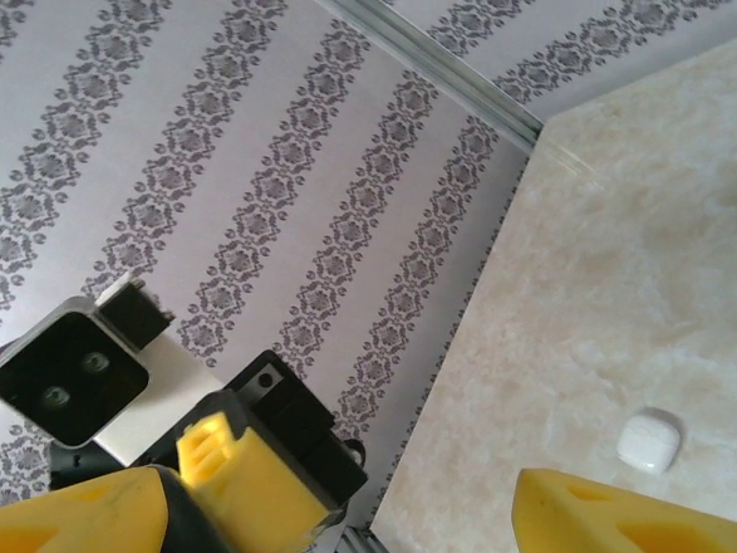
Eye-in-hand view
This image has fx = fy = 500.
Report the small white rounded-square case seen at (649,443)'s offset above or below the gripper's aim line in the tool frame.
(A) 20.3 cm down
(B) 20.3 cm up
(A)
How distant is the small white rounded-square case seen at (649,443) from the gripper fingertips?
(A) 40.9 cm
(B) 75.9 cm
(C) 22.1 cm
(A)
